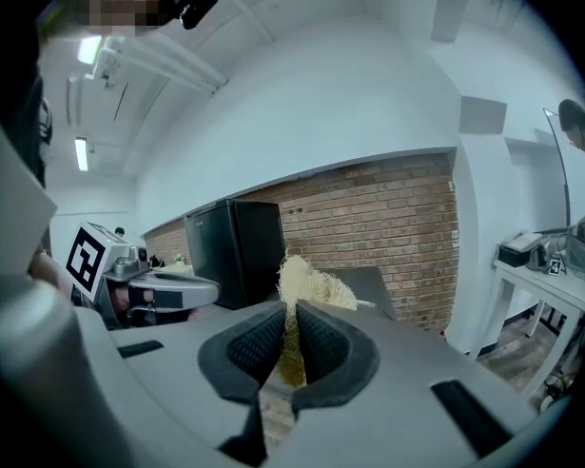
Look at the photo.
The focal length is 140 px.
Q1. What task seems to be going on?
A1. A gripper is holding a pale yellow, fibrous object between its jaws.

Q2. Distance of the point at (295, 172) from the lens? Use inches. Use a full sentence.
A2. The point at (295, 172) has a depth from the camera of 33.9 inches.

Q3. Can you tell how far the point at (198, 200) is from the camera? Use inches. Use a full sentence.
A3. The camera sees the point at (198, 200) at a depth of 51.4 inches.

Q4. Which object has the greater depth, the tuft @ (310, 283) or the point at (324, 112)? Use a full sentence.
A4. For the tuft @ (310, 283) versus the point at (324, 112), the deeper object is the point at (324, 112).

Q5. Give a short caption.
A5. Gripper view of a white-walled room

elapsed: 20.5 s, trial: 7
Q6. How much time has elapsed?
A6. 20.5 seconds have elapsed.

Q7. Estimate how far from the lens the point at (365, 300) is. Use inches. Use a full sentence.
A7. The point at (365, 300) is at a depth of 20.7 inches.

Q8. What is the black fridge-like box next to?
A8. It is next to a brick wall section.

